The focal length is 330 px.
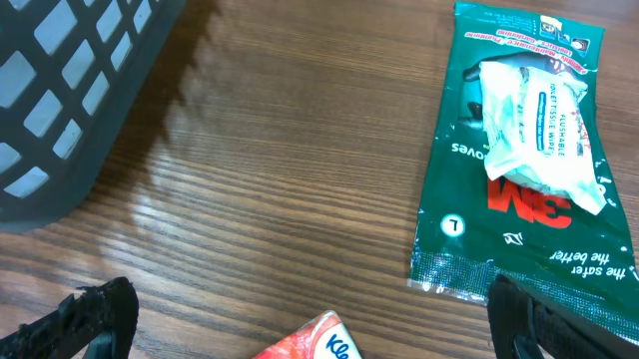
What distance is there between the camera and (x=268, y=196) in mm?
226

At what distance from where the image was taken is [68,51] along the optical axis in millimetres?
162

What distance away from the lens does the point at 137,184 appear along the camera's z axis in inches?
8.74

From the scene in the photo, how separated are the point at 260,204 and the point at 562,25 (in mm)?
333

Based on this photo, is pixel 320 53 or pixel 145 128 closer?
pixel 145 128

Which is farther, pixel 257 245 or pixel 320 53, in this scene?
pixel 320 53

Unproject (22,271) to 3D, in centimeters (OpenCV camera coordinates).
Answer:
(-17.7, 5.4, 19.1)

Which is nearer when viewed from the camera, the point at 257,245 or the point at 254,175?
the point at 257,245

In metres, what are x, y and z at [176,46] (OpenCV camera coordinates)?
(-0.127, -0.119, 0.285)

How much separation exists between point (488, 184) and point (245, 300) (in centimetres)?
18.2

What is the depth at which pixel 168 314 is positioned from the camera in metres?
0.19

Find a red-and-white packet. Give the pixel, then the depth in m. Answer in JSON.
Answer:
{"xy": [318, 344], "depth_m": 0.172}

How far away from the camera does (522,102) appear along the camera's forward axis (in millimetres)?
227

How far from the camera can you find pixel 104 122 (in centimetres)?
21.2

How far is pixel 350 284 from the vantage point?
20.3cm

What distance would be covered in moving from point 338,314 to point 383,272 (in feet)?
0.13

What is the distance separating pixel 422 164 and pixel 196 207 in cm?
16.8

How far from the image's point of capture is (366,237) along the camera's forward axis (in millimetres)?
218
